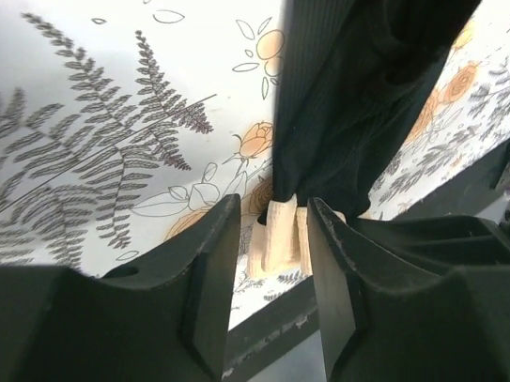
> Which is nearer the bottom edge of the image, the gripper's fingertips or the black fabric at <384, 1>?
the gripper's fingertips
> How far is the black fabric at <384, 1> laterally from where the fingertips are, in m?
0.04 m right
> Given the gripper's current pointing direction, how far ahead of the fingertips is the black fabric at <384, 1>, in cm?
~6 cm
